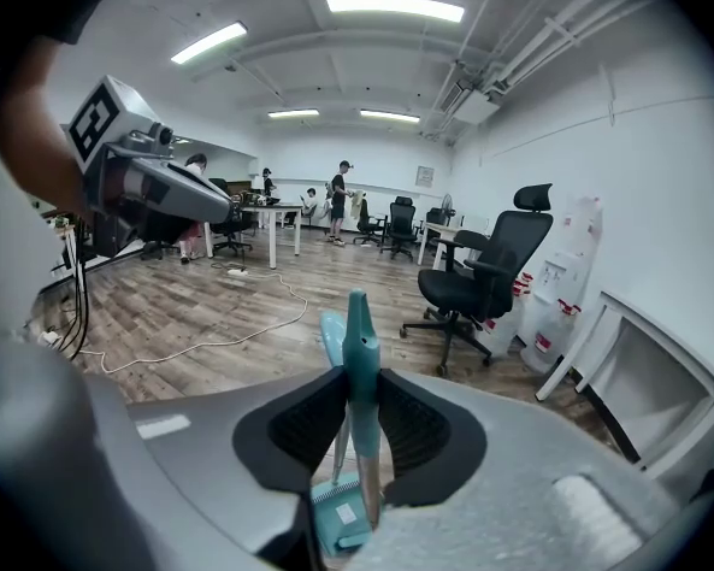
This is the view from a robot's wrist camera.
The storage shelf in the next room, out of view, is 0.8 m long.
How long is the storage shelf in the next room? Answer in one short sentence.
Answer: The storage shelf in the next room is 0.8 m long.
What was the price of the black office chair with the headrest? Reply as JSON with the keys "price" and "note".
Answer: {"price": null, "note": "The photo doesn't show what the chair cost, so I can't tell."}
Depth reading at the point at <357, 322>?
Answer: Estimated at 0.3 ft.
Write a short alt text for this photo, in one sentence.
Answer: A wide-angle view from a gripper in a bright office with a wood-look floor, black chairs and people in the background.
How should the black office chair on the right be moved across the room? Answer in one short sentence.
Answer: Push it gently by its backrest so it rolls on its wheels, keeping clear of the white cable on the floor.
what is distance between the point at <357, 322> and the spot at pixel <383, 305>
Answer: About 5.2 ft.
